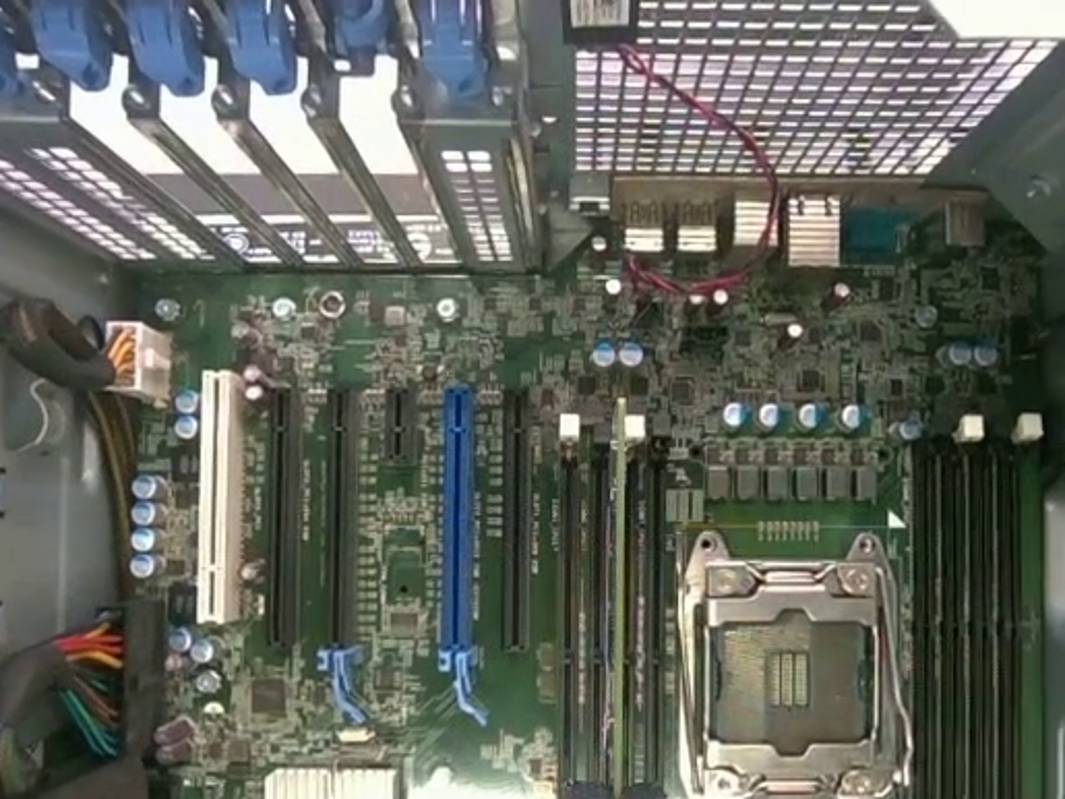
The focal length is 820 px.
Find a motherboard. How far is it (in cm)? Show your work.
Location: (497, 543)
Endpoints: (168, 598), (1039, 588)
Size in pixels = sqrt((1039 - 168)^2 + (598 - 588)^2) = 871 px
Physical size: about 30.5 cm
Depth = focal length * physical size / size in pixels = 820 * 30.5 / 871 = 28.7 cm
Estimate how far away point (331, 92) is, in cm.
18.2
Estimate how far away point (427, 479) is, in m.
0.288
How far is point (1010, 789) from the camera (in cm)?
28.2
